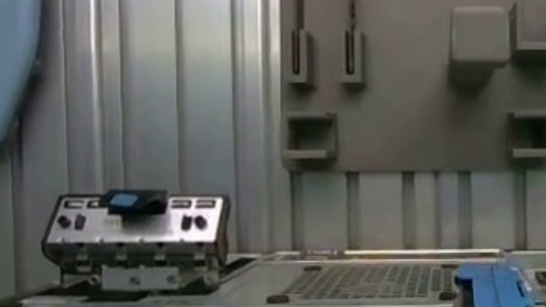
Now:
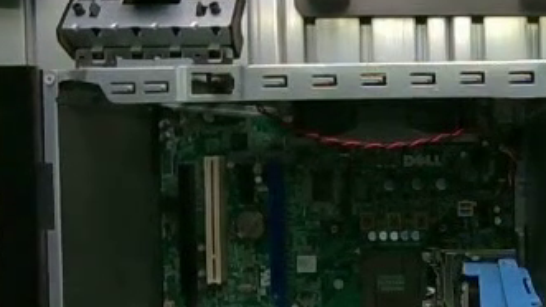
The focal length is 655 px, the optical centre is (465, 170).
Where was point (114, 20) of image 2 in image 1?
[99, 233]
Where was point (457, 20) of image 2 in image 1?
[444, 174]
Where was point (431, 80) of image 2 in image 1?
out of view
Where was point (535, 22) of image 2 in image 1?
[521, 174]
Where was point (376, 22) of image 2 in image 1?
[363, 176]
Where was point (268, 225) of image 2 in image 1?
out of view
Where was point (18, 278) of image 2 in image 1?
out of view
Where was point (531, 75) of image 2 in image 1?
out of view
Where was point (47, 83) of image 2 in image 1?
out of view
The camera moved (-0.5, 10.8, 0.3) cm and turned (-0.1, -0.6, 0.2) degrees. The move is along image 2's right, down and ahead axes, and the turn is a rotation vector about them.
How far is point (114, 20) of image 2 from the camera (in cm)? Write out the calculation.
In image 1: (99, 233)
Lens distortion: small
Without the rotation = (99, 233) rotated by (0.1, 0.6, -0.2) degrees = (108, 233)
Disparity in y = 233 - 20 = 213 px
Pixels from centre = 233 - 170 = 63 px
Depth = (focal length * move down - pixels from centre * move ahead) / disparity = (655 * 10.8 - 63 * 0.3) / 213 = (7074 - 18.9) / 213 = 7055.1 / 213 = 33.1 cm
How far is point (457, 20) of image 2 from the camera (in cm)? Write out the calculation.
In image 1: (444, 174)
Lens distortion: small
Without the rotation = (444, 174) rotated by (0.1, 0.6, -0.2) degrees = (451, 173)
Disparity in y = 173 - 20 = 153 px
Pixels from centre = 173 - 170 = 3 px
Depth = (focal length * move down - pixels from centre * move ahead) / disparity = (655 * 10.8 - 3 * 0.3) / 153 = (7074 - 0.9) / 153 = 7073.1 / 153 = 46.2 cm
